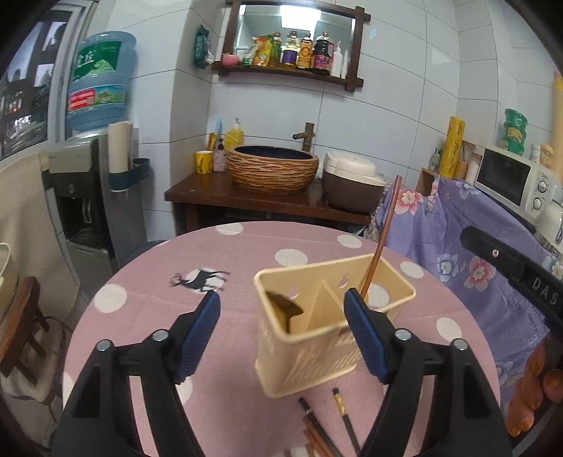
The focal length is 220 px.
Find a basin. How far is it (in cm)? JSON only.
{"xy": [259, 168], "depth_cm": 72.7}
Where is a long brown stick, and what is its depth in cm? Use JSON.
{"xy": [397, 180], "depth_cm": 22.5}
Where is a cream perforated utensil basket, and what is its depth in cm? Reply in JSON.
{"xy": [319, 349], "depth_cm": 15.5}
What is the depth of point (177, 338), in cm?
7.3
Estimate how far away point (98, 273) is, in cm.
65.5
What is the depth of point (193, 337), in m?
0.08
